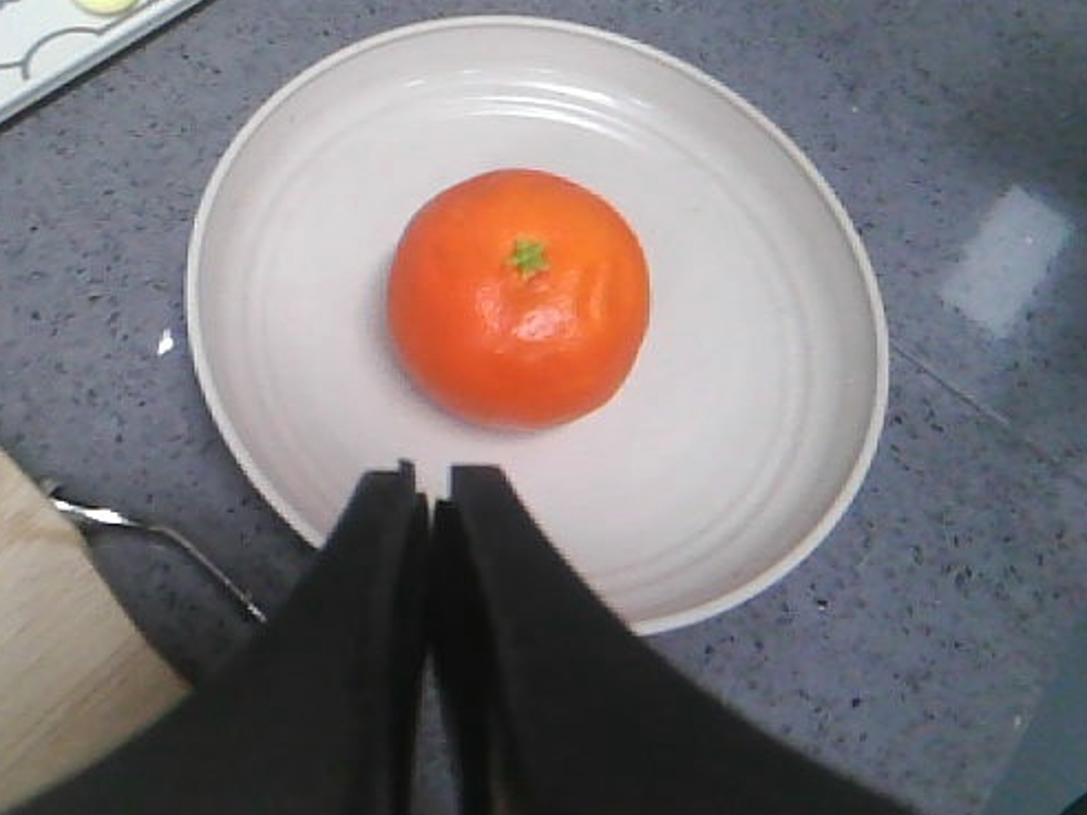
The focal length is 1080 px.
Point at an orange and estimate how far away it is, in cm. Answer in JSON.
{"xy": [520, 274], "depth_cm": 27.2}
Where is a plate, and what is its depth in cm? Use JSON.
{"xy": [701, 484], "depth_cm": 31.0}
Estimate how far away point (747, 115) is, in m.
0.348
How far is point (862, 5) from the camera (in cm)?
41.5
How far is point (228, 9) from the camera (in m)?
0.378
